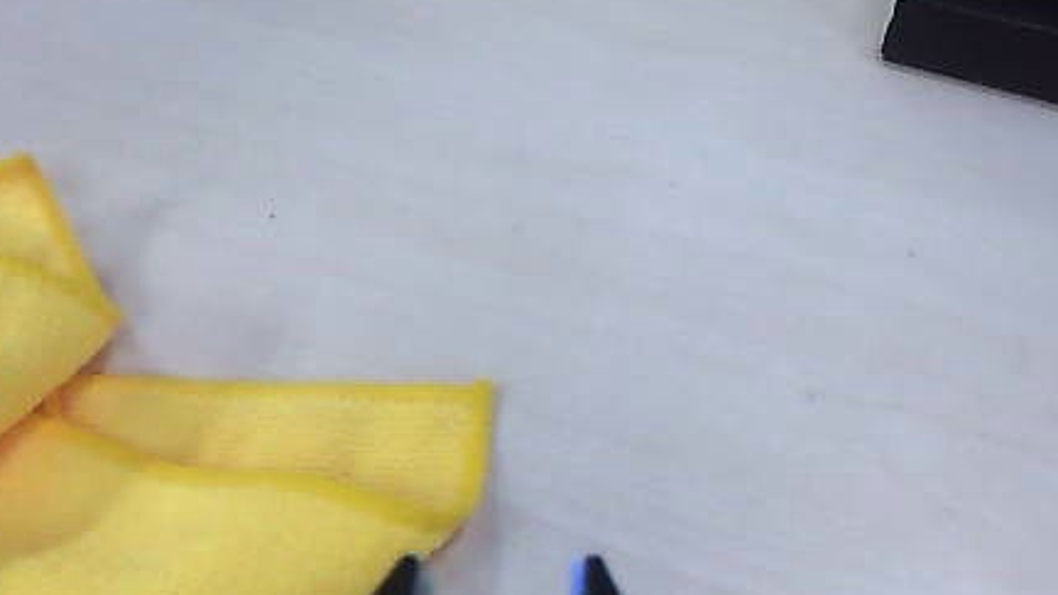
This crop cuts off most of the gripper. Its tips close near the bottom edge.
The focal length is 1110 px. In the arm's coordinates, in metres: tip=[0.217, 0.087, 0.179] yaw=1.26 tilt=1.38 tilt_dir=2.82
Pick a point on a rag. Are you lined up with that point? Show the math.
Rag: at (104, 532)
Going straight down, the gripper lands: below the image
Gap right in the image ≈ -0.091 m
Gap up in the image ≈ 0.072 m
Image right, in the arm's axes = (cos(yaw), sin(yaw)) = (cos(1.26), sin(1.26)) = (0.306, 0.952)
Image up, in the arm's axes = (-sin(yaw), cos(yaw)) = (-0.952, 0.306)
Move = gap right × image right + gap up × image up = -0.091 × (0.306, 0.952) + 0.072 × (-0.952, 0.306) = (-0.096, -0.065) m
Target = tip + move = (0.217, 0.087) + (-0.096, -0.065) = (0.121, 0.022) m
Length of the move = √((-0.096)² + (-0.065)²) = 0.116 m
Lined up (within 0.02 m)? 0.116 ≥ 0.02, so no
